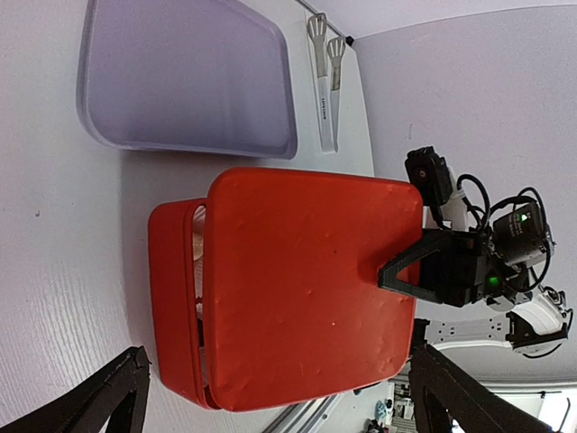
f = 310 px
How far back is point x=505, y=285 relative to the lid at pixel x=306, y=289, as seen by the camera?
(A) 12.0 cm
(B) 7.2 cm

(B)

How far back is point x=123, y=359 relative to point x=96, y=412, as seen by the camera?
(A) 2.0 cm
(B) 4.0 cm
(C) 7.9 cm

(A)

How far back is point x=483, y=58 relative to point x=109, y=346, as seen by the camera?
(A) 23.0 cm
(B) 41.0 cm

(B)

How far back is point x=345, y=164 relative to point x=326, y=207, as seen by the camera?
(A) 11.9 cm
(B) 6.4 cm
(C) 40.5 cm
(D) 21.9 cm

(C)

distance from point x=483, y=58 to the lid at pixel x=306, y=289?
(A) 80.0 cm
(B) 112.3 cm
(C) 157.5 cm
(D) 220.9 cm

(A)

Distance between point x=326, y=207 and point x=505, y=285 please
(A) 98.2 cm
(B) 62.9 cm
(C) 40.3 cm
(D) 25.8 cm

(D)

